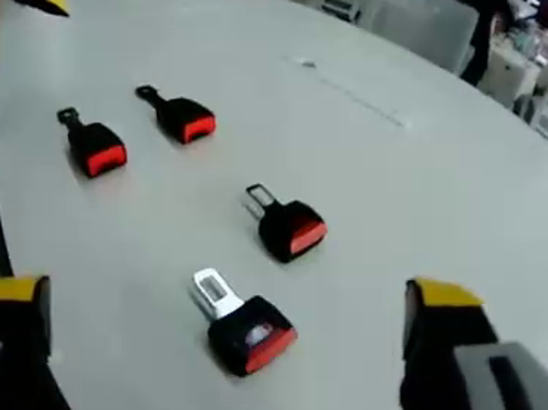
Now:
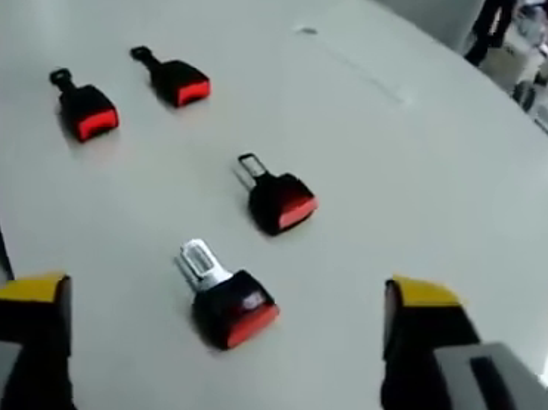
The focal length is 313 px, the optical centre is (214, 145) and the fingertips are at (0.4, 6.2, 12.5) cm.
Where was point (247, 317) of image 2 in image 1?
[264, 342]
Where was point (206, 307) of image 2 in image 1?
[221, 335]
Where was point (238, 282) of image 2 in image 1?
[253, 308]
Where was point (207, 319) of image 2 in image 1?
[224, 346]
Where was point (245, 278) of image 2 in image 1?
[261, 303]
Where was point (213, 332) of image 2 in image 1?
[230, 359]
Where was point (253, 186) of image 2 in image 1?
[262, 215]
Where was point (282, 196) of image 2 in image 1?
[292, 223]
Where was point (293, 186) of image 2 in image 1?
[302, 212]
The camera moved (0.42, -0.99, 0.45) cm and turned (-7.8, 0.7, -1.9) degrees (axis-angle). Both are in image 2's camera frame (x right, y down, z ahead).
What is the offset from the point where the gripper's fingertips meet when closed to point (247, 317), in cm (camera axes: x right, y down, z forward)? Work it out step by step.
Same point in image 1: (264, 342)
Lens distortion: too large to triangulate
Depth by eye ~ 18.6 cm
Right of the camera ~ 2.2 cm
Down from the camera ~ 11.5 cm
From the fingertips = (right, down, depth) - fingertips = (2.2, 11.5, 18.6) - (0.4, 6.2, 12.5) = (1.8, 5.3, 6.1) cm
Between the fingers? no
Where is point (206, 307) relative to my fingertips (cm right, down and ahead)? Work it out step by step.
Same point in image 1: (221, 335)
Lens distortion: too large to triangulate
Depth by eye ~ 19.4 cm
Right of the camera ~ -0.6 cm
Down from the camera ~ 11.1 cm
From the fingertips = (right, down, depth) - fingertips = (-0.6, 11.1, 19.4) - (0.4, 6.2, 12.5) = (-1.0, 4.9, 6.9) cm
Between the fingers? no
